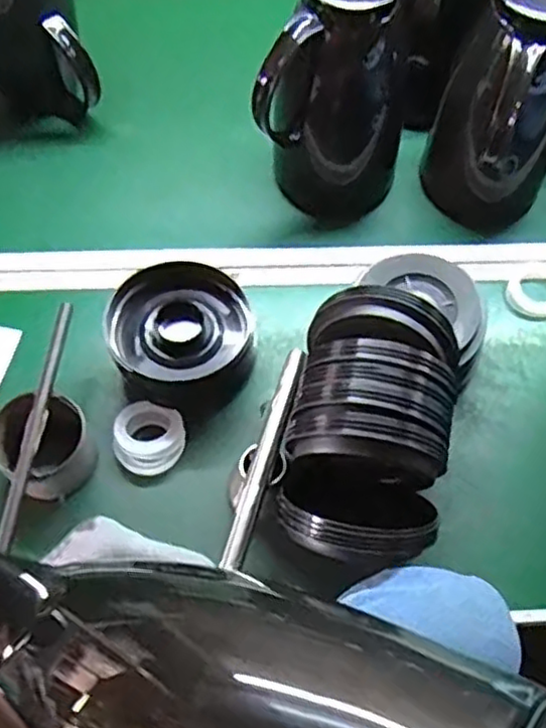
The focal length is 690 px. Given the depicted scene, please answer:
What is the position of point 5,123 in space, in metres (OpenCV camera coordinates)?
(-0.314, -0.282, 0.870)

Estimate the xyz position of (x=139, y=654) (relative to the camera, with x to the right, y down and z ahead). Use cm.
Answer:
(-5.6, 12.1, 28.4)

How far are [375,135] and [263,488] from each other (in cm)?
36.5

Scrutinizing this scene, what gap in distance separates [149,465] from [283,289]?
0.23 m

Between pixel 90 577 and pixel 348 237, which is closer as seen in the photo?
pixel 90 577

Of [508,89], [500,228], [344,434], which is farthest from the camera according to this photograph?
[500,228]

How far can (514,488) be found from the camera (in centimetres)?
58.9

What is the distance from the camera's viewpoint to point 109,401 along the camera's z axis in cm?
63.0

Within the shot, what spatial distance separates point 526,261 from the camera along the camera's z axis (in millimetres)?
693

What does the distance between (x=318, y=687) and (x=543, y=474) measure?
373mm

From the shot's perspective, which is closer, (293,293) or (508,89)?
(508,89)

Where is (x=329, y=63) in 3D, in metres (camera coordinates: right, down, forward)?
(0.051, -0.260, 0.624)

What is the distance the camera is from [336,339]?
0.54 meters

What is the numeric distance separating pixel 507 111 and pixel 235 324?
0.951 ft

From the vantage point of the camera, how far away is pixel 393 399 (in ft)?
1.72

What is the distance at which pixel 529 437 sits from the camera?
0.61m

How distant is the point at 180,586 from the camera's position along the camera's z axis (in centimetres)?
28.1

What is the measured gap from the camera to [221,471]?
604mm

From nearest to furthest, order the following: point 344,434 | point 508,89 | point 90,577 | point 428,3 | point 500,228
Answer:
point 90,577 < point 344,434 < point 508,89 < point 428,3 < point 500,228

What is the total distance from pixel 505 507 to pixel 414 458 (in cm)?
13.3

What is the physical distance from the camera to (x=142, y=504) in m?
0.60

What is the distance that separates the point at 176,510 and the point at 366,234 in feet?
1.19

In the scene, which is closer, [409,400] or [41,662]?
[41,662]
